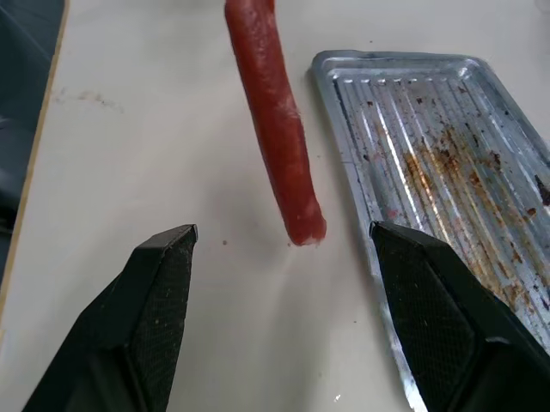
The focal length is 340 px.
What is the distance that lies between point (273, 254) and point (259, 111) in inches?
3.45

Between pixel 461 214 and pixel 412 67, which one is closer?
pixel 461 214

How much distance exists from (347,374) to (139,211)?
0.431ft

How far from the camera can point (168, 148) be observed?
0.662 feet

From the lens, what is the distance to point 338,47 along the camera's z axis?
25.3 cm

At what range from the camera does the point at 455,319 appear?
62 mm

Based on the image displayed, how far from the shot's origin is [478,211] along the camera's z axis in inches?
7.74

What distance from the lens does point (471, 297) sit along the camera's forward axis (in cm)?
6.3

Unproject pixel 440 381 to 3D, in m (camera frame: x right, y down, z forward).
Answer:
(0.033, 0.035, 0.066)

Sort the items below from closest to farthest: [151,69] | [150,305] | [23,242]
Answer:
[150,305] → [23,242] → [151,69]

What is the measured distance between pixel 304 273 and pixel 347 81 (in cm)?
13.8

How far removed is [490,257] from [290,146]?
5.65 inches

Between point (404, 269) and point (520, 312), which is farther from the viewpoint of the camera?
point (520, 312)

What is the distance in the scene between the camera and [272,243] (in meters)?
0.18

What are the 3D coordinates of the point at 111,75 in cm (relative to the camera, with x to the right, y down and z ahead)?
(-10.8, -8.8, 22.6)

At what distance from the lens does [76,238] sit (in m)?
0.17

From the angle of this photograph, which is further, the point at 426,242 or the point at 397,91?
the point at 397,91

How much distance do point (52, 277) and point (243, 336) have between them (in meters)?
0.10

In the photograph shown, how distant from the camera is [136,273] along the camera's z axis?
0.07 meters

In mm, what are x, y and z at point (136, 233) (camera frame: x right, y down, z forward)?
(-70, 14, 175)

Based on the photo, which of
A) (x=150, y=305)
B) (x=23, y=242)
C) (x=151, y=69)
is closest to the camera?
(x=150, y=305)

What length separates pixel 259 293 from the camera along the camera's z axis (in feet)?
0.54

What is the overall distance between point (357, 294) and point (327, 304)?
1.7cm
